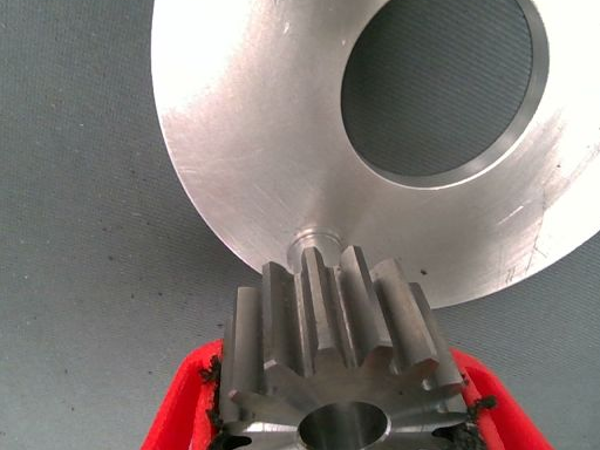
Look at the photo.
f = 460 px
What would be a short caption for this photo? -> Gripper with metal parts
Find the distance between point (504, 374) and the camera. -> Looks like 0.174 metres.
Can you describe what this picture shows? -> A gripper with red fingers holds a grey metal gear over a dark grey surface, beside a large round silver metal plate with a big hole in it and a small peg near its edge.
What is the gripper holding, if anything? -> A metal gear
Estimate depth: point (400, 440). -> Looks like 0.078 metres.
